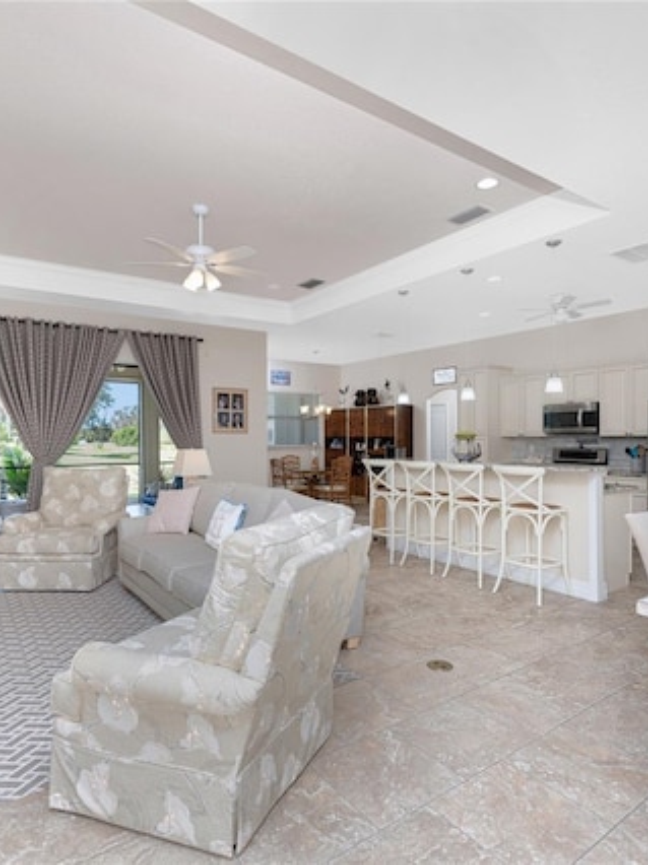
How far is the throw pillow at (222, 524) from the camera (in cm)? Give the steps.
Endpoints: (233, 502), (216, 549)
True size ≈ 36.3 cm
Size in the image = √((233 − 216)² + (549 − 502)²) = 50 px
Focal length ≈ 540 px
Depth = focal length × true size / size in the image = 540 × 36.3 / 50 = 392.0 cm
